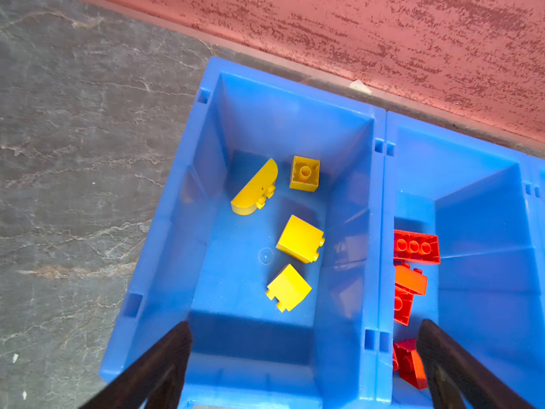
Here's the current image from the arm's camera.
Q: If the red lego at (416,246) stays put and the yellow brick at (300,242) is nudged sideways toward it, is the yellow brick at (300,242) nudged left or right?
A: right
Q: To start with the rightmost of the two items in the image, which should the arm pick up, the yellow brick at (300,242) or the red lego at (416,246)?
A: the red lego
